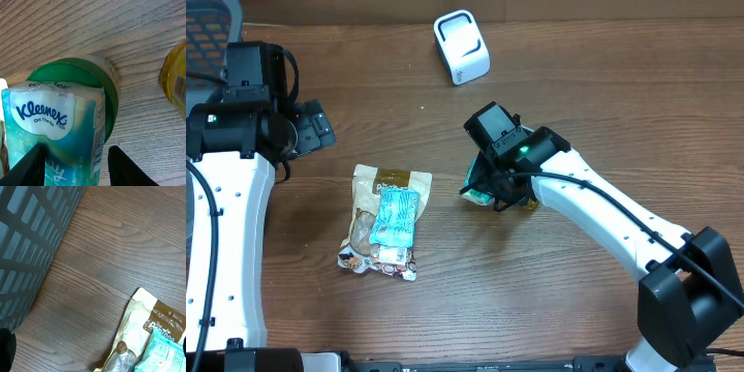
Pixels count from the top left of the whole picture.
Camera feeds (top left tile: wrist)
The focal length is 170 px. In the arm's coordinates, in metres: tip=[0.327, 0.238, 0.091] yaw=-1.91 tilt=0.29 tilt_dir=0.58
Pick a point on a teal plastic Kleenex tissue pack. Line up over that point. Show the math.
Teal plastic Kleenex tissue pack: pixel (55, 116)
Spot straight below the gripper: (81, 153)
Error right in the picture ≈ -0.011 m
Error up in the picture ≈ 0.026 m
Picture right, in the arm's axes = (cos(yaw), sin(yaw)) = (cos(-1.91), sin(-1.91)) = (-0.333, -0.943)
Picture up, in the arm's axes = (-sin(yaw), cos(yaw)) = (0.943, -0.333)
Move = error right · picture right + error up · picture up = -0.011 · (-0.333, -0.943) + 0.026 · (0.943, -0.333) = (0.028, 0.002) m
New position = tip + move = (0.327, 0.238) + (0.028, 0.002) = (0.355, 0.240) m
Length of the move = √(0.028² + 0.002²) = 0.028 m
Already lined up (within 0.02 m)? 0.028 ≥ 0.02, so no
